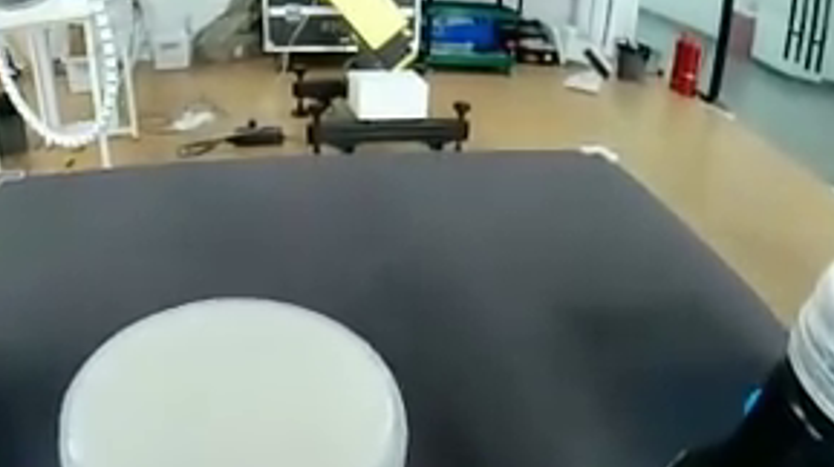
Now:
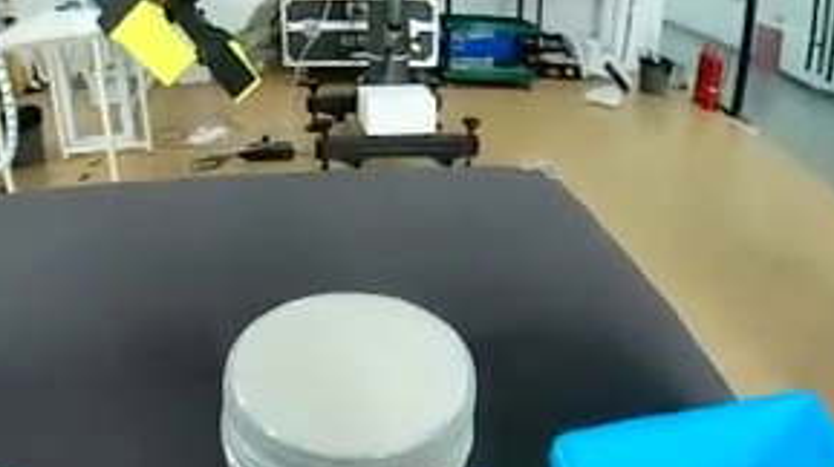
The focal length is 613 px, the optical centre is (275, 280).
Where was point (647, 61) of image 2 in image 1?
[625, 48]
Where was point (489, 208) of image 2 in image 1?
[559, 191]
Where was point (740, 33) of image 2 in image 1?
[718, 21]
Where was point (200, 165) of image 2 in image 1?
[189, 151]
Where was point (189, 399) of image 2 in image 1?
hidden
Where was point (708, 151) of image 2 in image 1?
[686, 136]
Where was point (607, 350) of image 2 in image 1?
[706, 325]
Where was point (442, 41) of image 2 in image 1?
[423, 27]
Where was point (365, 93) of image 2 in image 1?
[355, 78]
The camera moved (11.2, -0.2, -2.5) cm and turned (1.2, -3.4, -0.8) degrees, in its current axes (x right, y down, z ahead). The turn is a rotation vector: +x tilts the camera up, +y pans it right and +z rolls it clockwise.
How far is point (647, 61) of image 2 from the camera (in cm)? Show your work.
In image 1: (625, 48)
Lens distortion: too large to triangulate
Depth ≈ 346.2 cm
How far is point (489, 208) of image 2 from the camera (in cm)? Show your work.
In image 1: (559, 191)
Lens distortion: too large to triangulate
Depth ≈ 55.5 cm
